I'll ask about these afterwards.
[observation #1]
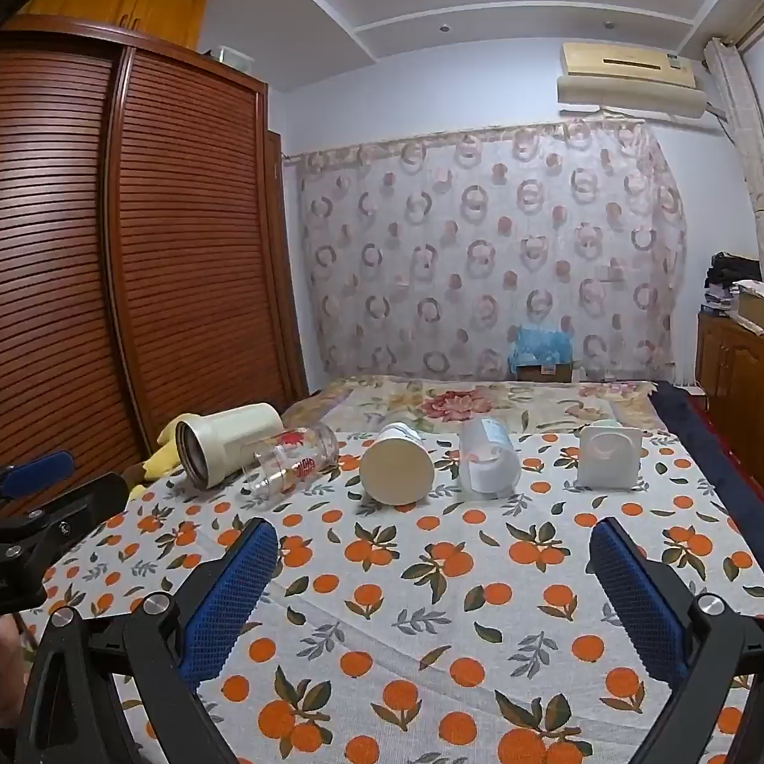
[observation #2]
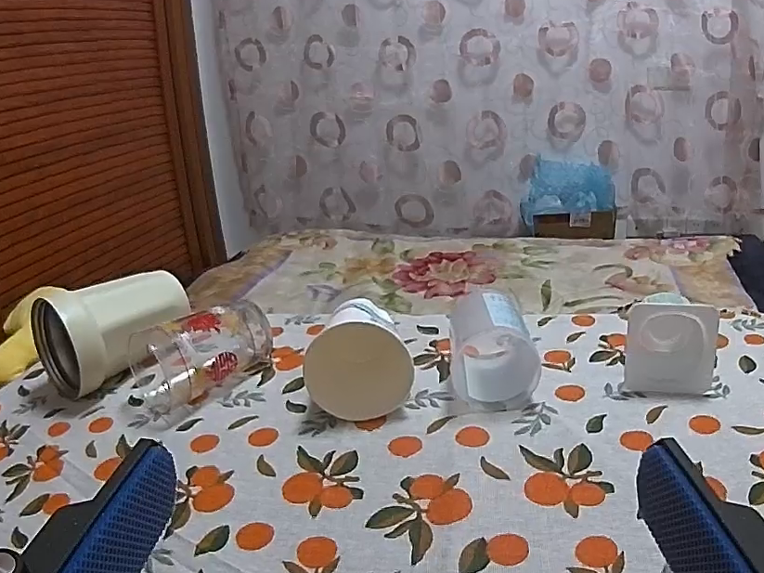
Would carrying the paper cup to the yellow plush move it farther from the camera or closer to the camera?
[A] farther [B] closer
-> A
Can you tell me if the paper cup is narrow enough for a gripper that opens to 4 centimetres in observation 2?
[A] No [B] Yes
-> A
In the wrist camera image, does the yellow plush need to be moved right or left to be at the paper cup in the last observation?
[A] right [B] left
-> A
